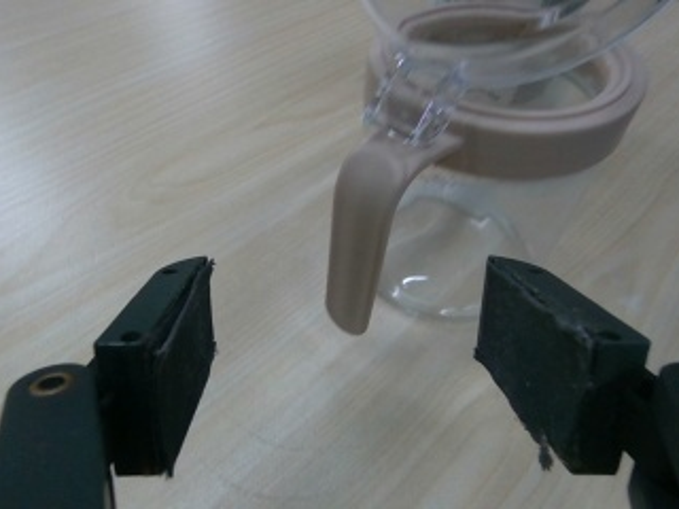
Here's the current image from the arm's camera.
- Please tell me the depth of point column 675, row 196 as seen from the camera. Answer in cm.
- 24.5 cm
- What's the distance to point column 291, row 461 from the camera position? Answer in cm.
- 15.4 cm
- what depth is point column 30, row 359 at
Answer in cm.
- 17.4 cm
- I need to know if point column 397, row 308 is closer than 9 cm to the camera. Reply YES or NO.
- NO
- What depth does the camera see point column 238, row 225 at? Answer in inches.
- 8.9 in
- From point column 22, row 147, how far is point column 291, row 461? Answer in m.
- 0.246 m
